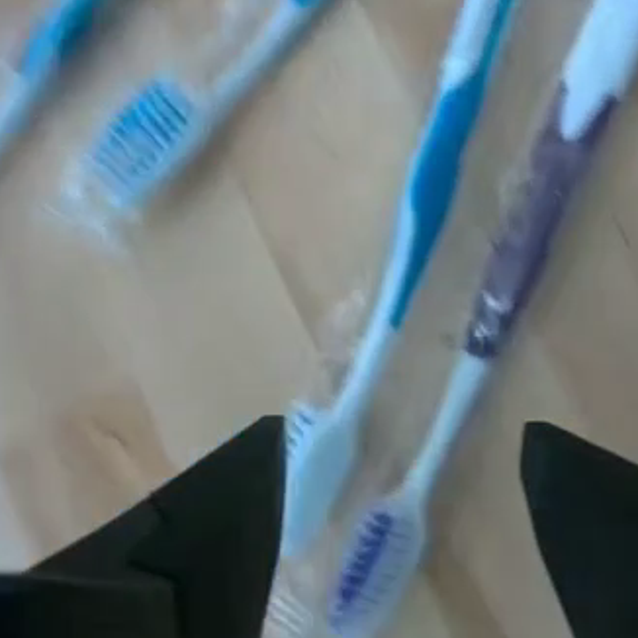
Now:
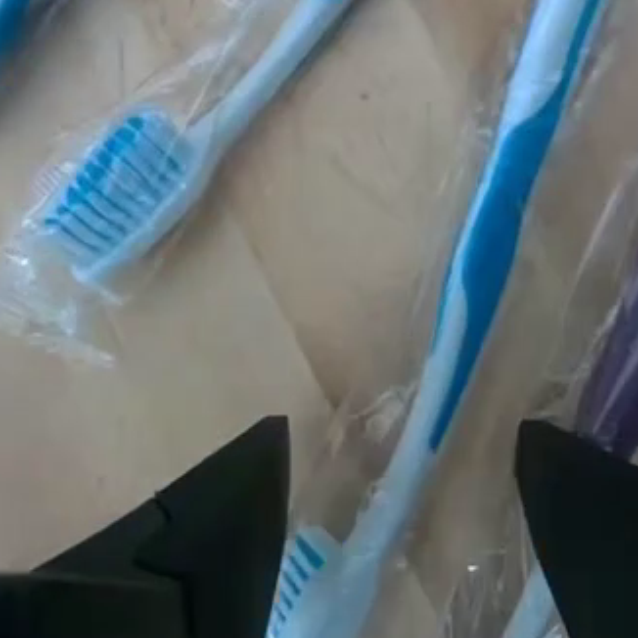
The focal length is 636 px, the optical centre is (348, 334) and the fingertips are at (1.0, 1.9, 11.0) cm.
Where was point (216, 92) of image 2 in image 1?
[214, 69]
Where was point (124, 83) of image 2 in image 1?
[152, 64]
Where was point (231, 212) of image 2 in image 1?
[228, 166]
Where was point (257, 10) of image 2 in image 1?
[246, 13]
